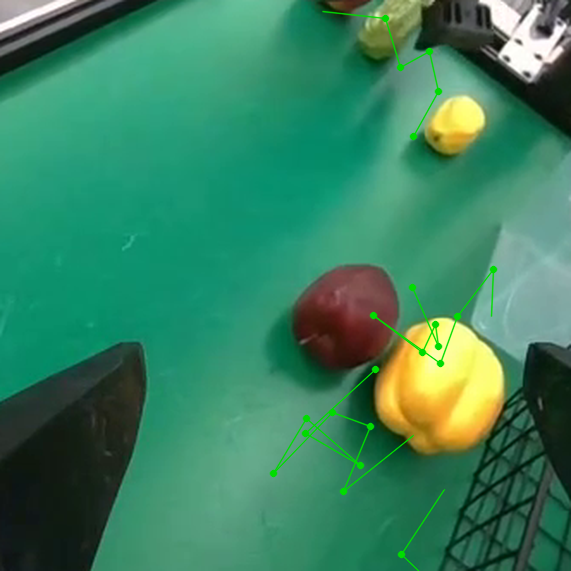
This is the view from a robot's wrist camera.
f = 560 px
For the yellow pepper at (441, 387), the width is 76 mm.
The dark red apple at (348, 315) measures 69 mm across.
